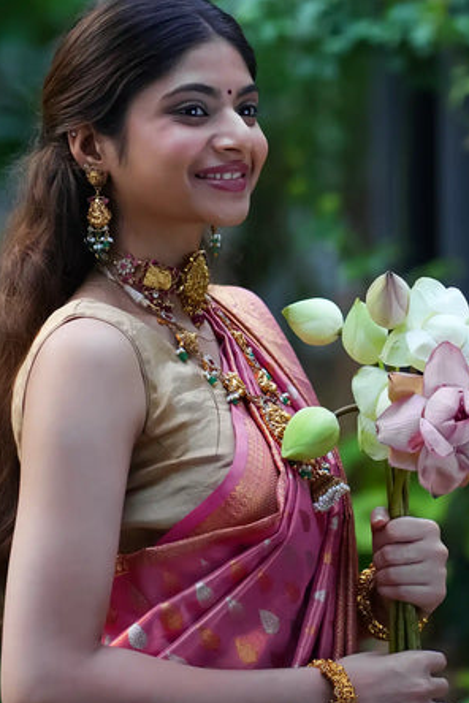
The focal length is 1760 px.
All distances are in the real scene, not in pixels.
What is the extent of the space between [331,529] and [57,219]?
493 millimetres

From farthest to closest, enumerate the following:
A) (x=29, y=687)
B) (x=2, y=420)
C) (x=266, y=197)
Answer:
1. (x=266, y=197)
2. (x=2, y=420)
3. (x=29, y=687)

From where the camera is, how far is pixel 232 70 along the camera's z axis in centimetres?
202

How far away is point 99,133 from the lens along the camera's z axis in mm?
2045

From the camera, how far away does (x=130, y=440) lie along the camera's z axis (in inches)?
74.8

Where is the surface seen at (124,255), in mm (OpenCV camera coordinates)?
(-130, -113, 2082)

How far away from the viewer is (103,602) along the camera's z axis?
1843mm

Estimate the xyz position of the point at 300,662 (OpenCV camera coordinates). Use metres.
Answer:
(0.07, 0.35, 1.96)

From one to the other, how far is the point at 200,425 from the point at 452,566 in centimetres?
320

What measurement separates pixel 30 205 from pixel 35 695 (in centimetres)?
63

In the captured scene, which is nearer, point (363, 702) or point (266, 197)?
point (363, 702)

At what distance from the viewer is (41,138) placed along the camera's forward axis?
2166 mm

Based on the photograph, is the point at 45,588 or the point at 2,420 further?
the point at 2,420

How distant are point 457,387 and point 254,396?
28cm

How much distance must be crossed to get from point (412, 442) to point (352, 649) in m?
0.28

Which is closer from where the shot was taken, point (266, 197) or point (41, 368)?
point (41, 368)

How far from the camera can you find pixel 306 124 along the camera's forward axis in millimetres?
6864

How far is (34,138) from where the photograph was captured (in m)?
2.26

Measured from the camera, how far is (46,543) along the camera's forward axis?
183cm

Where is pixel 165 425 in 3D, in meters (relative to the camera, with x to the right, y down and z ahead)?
(-0.08, 0.08, 1.95)

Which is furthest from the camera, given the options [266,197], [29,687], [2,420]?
[266,197]

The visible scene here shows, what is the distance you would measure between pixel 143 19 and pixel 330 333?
421 millimetres

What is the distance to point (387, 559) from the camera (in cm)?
202
